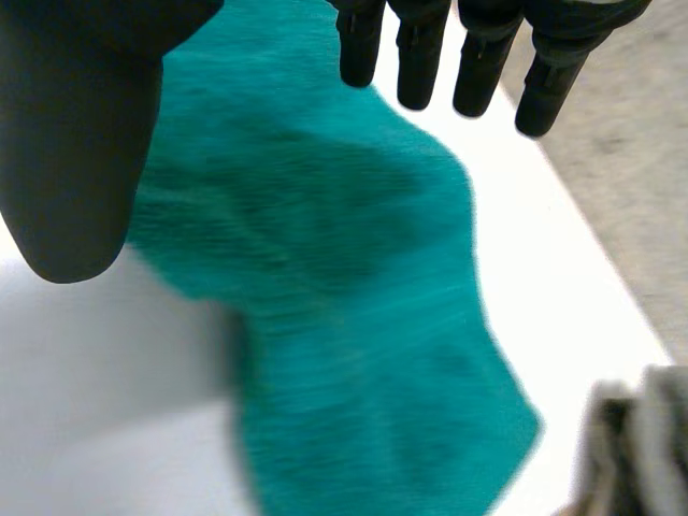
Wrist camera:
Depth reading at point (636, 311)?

51.2 cm, roughly.

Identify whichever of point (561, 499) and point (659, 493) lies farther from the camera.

Point (561, 499) is the more distant one.

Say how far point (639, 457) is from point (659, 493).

It's about 2.4 cm.

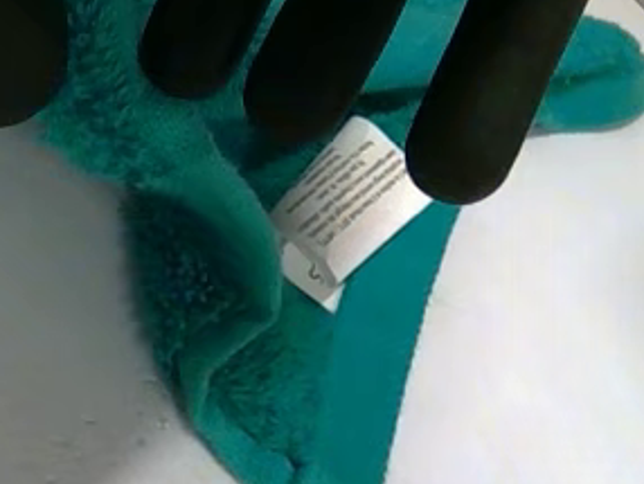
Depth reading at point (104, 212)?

18.0 cm, roughly.

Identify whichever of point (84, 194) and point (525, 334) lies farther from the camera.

Point (525, 334) is the more distant one.

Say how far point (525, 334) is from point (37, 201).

It's about 14.4 cm.

